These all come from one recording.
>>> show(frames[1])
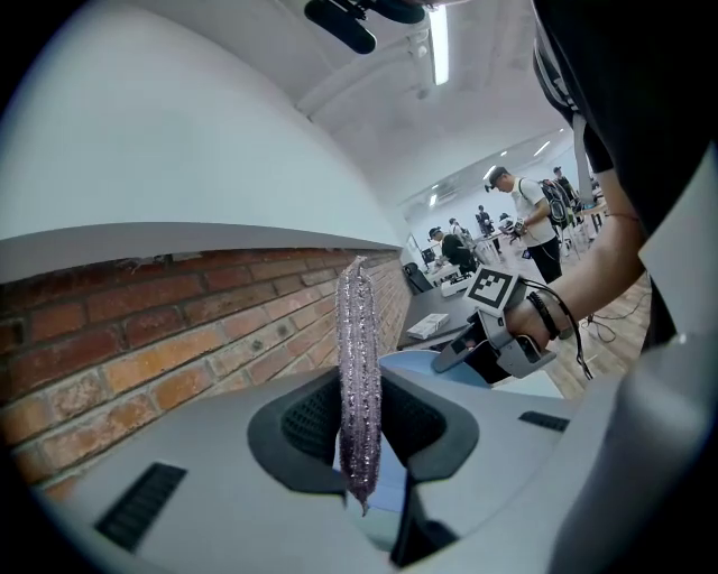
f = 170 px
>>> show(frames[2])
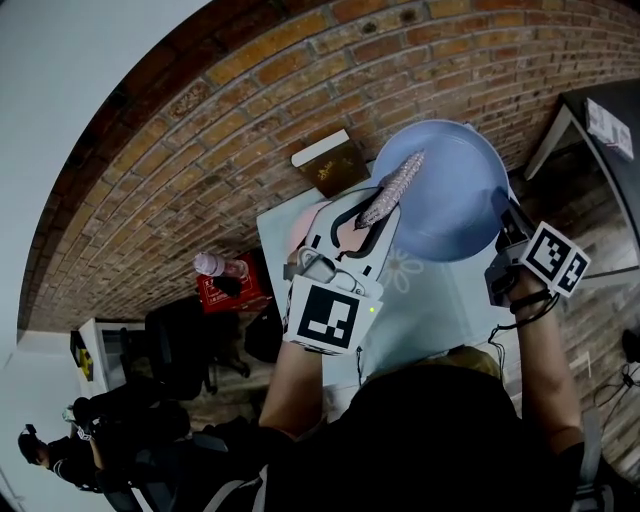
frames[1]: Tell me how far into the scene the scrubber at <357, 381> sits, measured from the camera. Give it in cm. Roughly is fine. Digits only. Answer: 8
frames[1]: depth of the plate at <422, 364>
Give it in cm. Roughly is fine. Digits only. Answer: 28
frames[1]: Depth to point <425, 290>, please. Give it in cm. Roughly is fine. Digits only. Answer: 239
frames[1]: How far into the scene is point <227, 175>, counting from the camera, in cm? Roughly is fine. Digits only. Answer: 27
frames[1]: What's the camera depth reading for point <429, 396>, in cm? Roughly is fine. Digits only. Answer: 6
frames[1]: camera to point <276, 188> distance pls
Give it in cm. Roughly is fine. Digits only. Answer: 41
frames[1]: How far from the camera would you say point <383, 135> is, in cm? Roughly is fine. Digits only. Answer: 221
